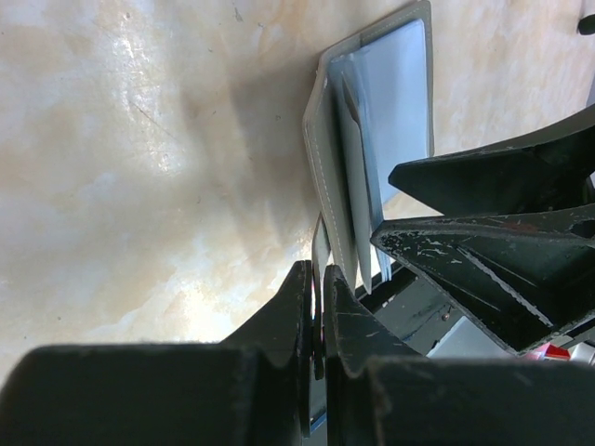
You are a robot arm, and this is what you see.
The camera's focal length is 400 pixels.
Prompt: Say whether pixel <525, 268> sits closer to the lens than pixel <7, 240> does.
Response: No

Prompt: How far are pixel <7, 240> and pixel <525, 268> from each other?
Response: 18.2 centimetres

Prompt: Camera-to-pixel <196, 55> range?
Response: 15.0 centimetres

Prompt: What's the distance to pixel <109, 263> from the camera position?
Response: 15.5 centimetres

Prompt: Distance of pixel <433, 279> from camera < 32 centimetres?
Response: Yes

